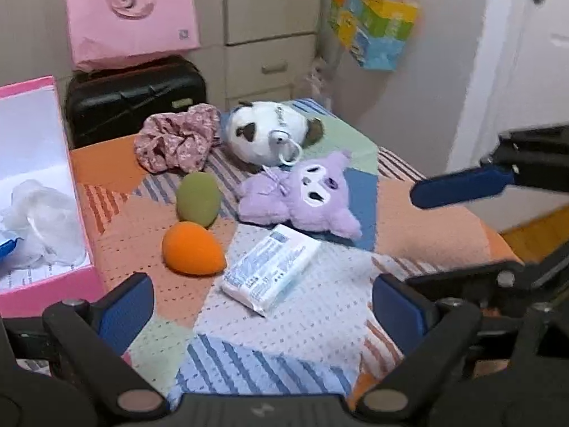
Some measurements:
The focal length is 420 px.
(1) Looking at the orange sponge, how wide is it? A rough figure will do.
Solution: 47 mm
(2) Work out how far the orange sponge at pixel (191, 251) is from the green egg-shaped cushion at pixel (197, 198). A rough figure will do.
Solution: 62 mm
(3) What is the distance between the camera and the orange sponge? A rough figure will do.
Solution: 314 mm
